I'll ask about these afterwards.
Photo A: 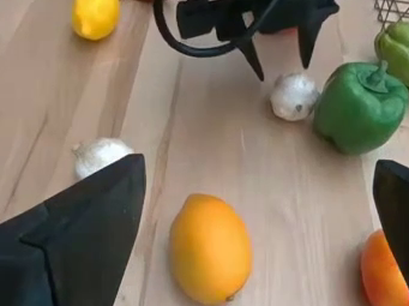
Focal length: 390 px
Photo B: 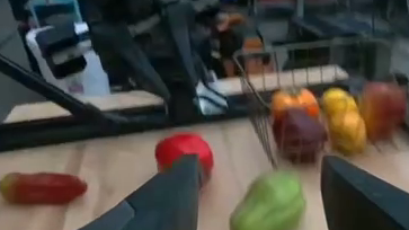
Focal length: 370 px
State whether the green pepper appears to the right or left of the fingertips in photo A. Right
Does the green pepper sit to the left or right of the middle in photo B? Right
